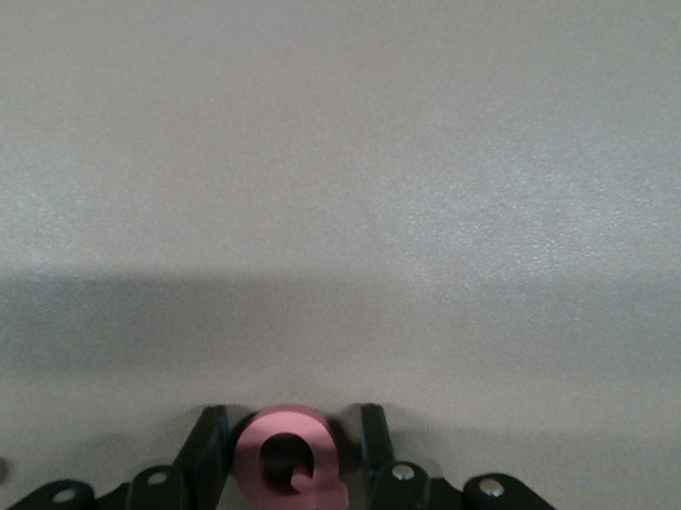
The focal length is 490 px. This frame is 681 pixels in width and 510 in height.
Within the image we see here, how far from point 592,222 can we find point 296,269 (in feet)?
0.320

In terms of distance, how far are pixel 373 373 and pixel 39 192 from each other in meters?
0.123

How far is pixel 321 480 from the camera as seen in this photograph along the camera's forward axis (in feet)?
0.489

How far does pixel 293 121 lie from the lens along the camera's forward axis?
0.523 ft

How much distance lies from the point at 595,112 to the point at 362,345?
0.355ft

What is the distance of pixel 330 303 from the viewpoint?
158mm

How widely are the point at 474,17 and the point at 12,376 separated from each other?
0.627ft

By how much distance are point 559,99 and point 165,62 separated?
0.130 metres

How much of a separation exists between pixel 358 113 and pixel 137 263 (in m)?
0.086

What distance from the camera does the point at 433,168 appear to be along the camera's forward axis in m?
0.160

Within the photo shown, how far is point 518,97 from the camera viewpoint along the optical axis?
162mm

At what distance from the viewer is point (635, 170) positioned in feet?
0.532

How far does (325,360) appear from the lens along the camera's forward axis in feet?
0.515

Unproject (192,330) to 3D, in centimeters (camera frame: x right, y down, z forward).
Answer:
(-4.8, 2.4, 15.6)

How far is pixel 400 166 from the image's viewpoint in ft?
0.525

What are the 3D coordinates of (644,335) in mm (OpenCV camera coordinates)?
(98, 26, 160)

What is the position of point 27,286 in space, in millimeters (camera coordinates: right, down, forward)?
(-101, 10, 155)

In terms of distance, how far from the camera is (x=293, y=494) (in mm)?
150
